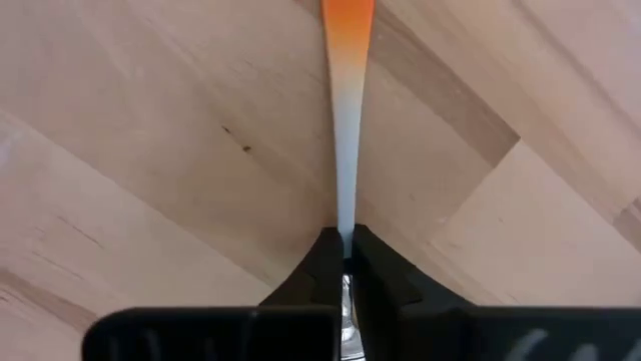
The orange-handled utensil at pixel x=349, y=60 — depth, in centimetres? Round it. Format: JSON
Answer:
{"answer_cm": 9}
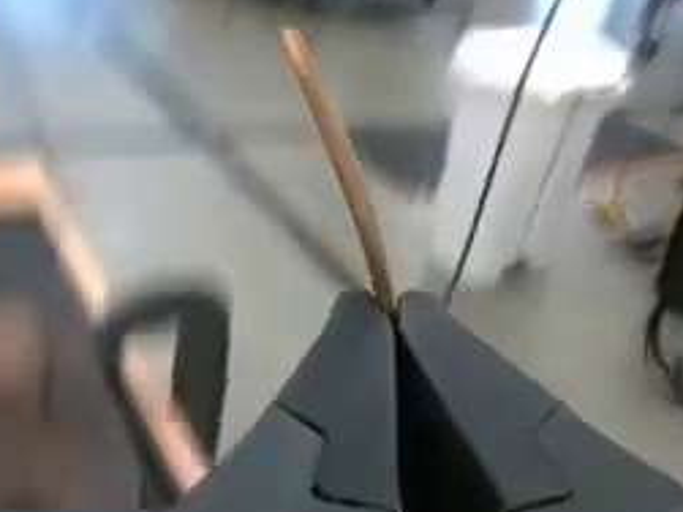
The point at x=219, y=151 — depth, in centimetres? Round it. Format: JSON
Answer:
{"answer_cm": 281}
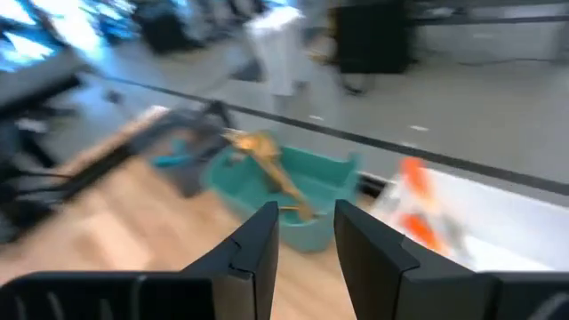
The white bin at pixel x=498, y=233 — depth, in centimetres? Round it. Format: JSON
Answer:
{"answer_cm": 30}
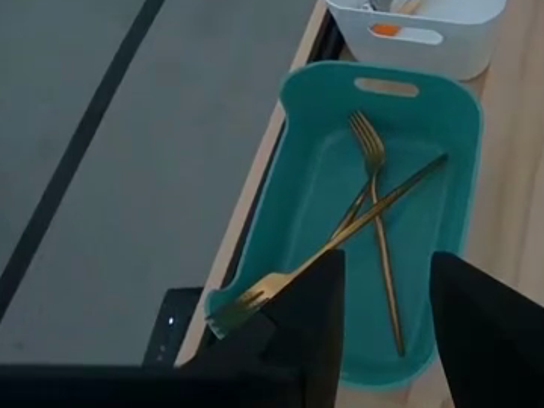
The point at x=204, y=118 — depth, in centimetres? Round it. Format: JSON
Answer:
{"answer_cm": 150}
